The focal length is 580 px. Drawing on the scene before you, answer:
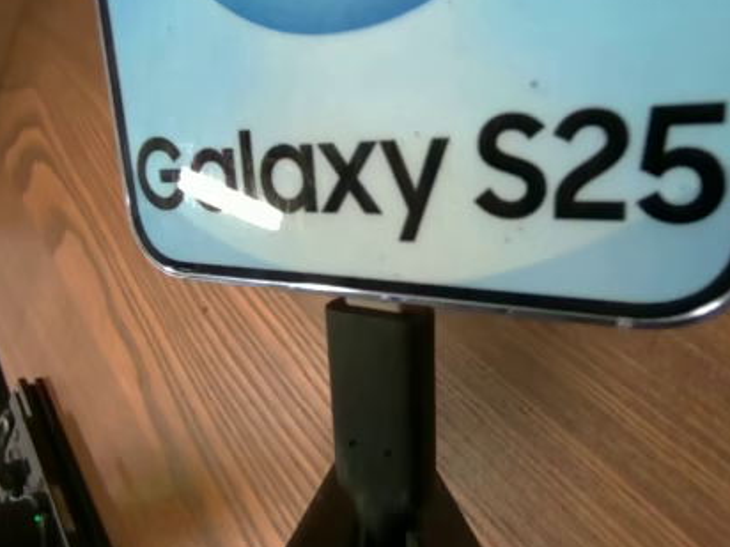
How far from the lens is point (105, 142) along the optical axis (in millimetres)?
478

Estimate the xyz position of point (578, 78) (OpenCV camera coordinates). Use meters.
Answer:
(0.017, -0.015, 0.044)

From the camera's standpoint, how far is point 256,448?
30.4cm

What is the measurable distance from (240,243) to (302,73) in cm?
2.1

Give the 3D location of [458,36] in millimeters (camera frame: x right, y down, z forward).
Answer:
(8, -20, 48)

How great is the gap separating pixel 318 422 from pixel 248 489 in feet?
0.21

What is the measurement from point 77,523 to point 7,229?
13.96 inches

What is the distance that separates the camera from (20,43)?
2.189 ft

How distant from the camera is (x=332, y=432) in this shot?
26.9 cm

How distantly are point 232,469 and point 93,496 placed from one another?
17.2 cm

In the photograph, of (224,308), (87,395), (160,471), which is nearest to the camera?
(224,308)

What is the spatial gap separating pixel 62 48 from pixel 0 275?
0.793 ft

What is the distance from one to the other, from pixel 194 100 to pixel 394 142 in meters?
0.02

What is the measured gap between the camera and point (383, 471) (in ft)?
0.24

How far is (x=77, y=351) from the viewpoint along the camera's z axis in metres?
0.47

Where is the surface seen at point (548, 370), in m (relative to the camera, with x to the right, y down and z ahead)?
(0.065, 0.035, 0.202)

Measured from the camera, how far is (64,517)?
0.40 meters

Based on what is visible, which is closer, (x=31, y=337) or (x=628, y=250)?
(x=628, y=250)

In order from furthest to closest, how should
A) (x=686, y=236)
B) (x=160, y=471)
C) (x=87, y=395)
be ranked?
(x=87, y=395) > (x=160, y=471) > (x=686, y=236)

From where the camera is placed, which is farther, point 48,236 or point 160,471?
point 48,236

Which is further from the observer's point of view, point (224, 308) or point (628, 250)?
point (224, 308)

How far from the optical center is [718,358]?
167mm

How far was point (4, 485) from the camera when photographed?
431 mm
